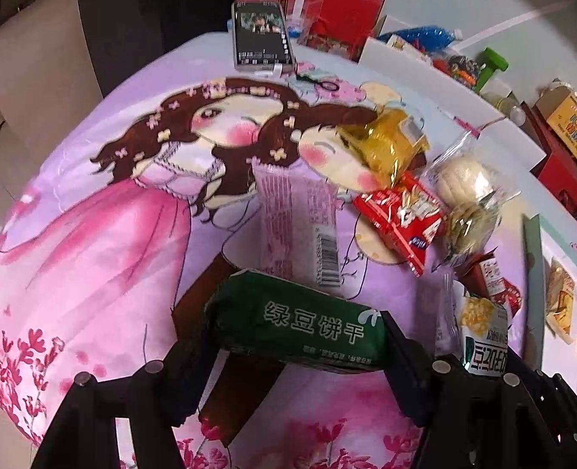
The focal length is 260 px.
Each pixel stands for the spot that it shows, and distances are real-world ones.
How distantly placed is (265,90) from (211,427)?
0.306 metres

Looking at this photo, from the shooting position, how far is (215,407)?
0.428ft

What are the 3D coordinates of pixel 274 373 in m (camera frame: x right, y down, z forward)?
(-0.009, 0.085, 0.146)

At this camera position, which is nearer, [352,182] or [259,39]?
[352,182]

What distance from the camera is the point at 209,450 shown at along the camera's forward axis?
0.380 feet

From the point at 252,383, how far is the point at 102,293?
4.77 inches

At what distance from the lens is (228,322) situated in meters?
0.085

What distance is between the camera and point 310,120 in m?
0.241

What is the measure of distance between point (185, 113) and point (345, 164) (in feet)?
0.534

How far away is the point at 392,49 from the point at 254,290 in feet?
1.440

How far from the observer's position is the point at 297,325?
0.285ft

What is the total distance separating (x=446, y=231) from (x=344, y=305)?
130 mm

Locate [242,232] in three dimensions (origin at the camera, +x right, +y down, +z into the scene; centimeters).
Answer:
(-3.3, -0.1, 18.4)

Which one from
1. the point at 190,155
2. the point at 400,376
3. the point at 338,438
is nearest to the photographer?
the point at 400,376

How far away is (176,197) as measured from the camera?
18.6cm

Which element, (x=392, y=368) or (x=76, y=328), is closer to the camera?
(x=392, y=368)

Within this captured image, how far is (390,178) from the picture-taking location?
0.679 feet

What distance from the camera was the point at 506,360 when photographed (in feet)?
0.377

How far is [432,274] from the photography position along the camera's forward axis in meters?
0.191

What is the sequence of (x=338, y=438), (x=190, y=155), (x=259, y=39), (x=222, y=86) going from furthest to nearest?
(x=259, y=39), (x=222, y=86), (x=190, y=155), (x=338, y=438)

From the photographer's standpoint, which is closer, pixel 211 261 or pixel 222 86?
pixel 211 261

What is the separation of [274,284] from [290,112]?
0.205 m

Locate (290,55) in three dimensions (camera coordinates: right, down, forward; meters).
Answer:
(0.001, -0.235, 0.287)
